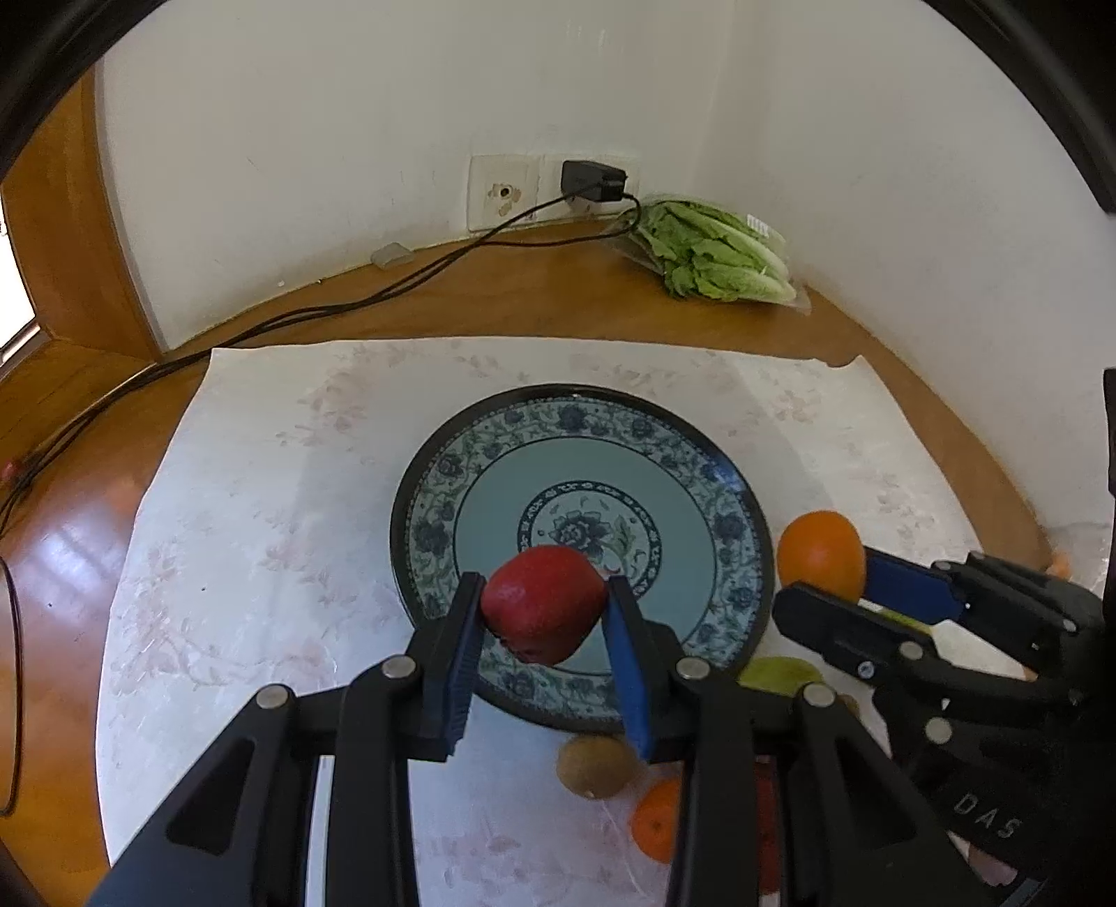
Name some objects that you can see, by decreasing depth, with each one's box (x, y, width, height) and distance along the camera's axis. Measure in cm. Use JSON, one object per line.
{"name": "white wall socket", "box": [536, 152, 104, 69], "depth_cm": 39.0}
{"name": "white wall socket", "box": [467, 155, 73, 76], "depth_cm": 37.5}
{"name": "black power adapter", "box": [561, 160, 66, 42], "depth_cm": 37.3}
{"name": "green lettuce", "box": [631, 200, 166, 103], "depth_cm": 36.1}
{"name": "blue floral plate", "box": [391, 384, 383, 349], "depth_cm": 21.7}
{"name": "brown kiwi", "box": [556, 735, 83, 65], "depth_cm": 11.9}

